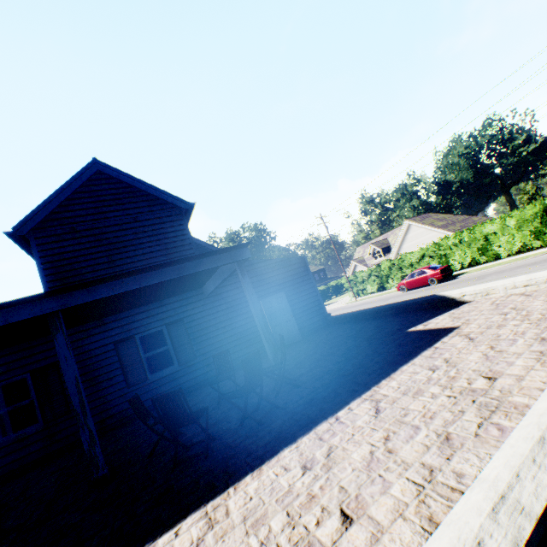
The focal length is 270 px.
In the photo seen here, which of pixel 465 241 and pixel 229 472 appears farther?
pixel 465 241

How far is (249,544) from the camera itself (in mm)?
2318

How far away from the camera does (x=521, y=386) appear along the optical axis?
9.81 ft

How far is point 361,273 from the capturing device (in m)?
35.1

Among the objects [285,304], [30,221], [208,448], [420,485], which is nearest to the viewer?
[420,485]

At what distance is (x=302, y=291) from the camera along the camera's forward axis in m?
13.1

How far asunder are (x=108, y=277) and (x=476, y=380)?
6172 millimetres

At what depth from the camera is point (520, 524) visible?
1417 millimetres

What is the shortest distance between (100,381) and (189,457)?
6.45 meters

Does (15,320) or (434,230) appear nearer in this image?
(15,320)

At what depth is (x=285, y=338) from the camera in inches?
466

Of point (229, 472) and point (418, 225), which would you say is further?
point (418, 225)

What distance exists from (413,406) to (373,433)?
668 millimetres

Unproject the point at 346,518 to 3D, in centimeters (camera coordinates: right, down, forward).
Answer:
(59, 197, 220)

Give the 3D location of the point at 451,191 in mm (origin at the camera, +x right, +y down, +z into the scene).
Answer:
(48134, -22047, 73875)

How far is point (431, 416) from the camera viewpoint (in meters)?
3.08

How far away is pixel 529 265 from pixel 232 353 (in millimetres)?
18114

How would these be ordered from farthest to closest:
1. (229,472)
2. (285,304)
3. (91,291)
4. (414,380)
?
1. (285,304)
2. (91,291)
3. (414,380)
4. (229,472)

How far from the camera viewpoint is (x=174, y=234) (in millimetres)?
11266

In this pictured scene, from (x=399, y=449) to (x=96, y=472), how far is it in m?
5.10

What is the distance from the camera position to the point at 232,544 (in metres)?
2.39

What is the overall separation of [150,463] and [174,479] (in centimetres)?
123

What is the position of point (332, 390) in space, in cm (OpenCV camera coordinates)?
(106, 211, 494)
